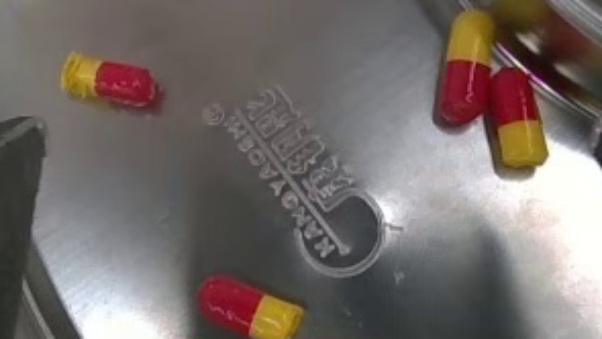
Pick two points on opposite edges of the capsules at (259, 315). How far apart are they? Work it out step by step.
Actual size: about 1.8 cm
Edges: (201, 291), (297, 332)
Apparent size = sqrt((297 - 201)^2 + (332 - 291)^2) = 104 px
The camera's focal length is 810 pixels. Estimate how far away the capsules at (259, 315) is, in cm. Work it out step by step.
Depth = focal length * actual size / apparent size = 810 * 1.8 / 104 = 14.0 cm
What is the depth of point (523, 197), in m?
0.139
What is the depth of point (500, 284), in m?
0.135
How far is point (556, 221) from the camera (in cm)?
13.6
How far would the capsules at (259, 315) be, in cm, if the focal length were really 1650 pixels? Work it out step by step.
Depth = focal length * actual size / apparent size = 1650 * 1.8 / 104 = 28.6 cm
